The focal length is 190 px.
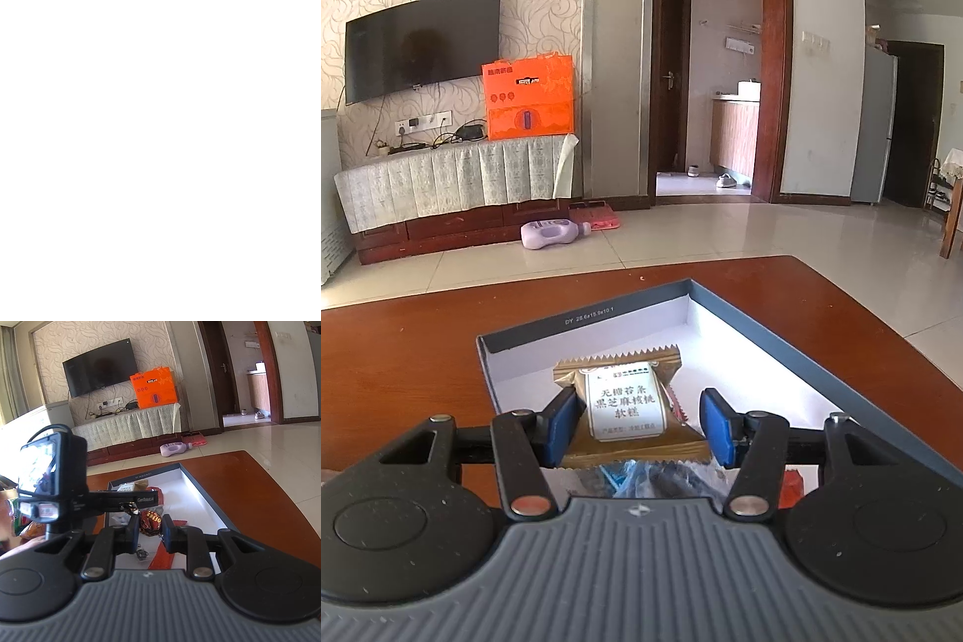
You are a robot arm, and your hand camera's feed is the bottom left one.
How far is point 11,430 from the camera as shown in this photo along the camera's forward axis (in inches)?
63.61

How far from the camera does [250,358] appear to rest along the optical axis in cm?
265.2

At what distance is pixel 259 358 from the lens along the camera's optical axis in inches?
103.01

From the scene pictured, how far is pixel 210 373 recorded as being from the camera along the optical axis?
1.837 metres

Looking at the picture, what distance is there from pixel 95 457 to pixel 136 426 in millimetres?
618

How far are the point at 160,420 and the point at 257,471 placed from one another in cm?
152.0

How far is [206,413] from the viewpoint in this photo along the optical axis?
2.091m

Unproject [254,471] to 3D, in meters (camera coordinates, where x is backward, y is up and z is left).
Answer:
(-0.397, 0.021, -0.223)

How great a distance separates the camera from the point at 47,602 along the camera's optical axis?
0.134ft

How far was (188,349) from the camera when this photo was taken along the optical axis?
5.687 feet

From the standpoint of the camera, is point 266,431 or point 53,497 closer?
point 53,497

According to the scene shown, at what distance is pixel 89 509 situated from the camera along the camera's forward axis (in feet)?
0.549

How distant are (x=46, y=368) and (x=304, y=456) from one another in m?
3.208

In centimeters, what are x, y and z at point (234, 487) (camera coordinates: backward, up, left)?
(-36.3, -1.3, -15.2)

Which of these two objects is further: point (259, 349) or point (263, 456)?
point (259, 349)

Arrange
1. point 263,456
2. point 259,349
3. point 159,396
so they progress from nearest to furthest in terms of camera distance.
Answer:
point 263,456 < point 159,396 < point 259,349

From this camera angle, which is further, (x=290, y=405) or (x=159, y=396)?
(x=290, y=405)

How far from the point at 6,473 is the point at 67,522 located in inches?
99.53

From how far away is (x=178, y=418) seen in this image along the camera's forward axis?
1.738 metres

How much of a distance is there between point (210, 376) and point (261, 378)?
1.274 metres

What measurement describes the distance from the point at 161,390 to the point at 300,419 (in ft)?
6.863

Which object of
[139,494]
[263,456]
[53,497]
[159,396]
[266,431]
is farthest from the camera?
[266,431]

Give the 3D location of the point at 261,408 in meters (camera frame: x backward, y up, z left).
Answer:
(-2.708, 1.233, -1.782)
